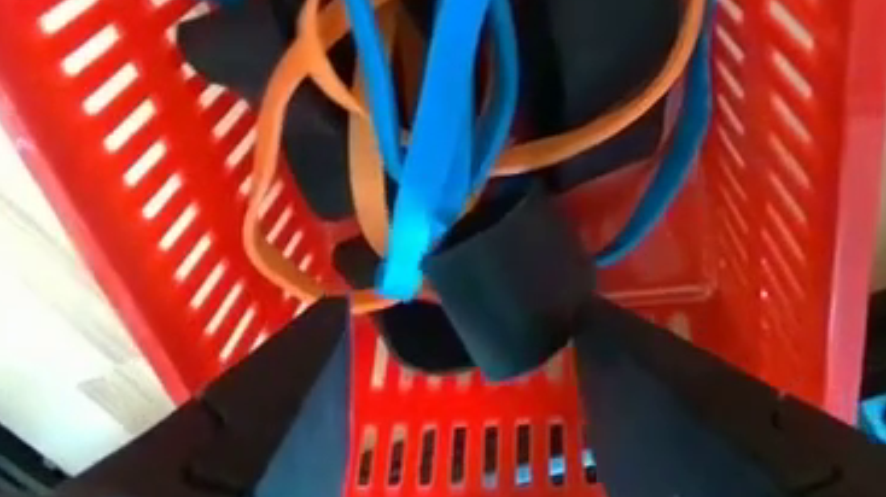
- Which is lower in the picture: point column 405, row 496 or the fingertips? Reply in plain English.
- Point column 405, row 496 is lower in the picture.
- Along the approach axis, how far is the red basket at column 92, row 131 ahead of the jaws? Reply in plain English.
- To be level with the red basket at column 92, row 131, the gripper must still advance 2.3 centimetres.
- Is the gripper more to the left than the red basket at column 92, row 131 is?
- no
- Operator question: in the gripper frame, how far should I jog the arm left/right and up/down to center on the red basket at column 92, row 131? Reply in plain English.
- The sideways and vertical offset from the gripper's axis to the red basket at column 92, row 131 is 5.9 centimetres left and 2.3 centimetres up.
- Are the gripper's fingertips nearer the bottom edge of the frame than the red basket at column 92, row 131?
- Yes.
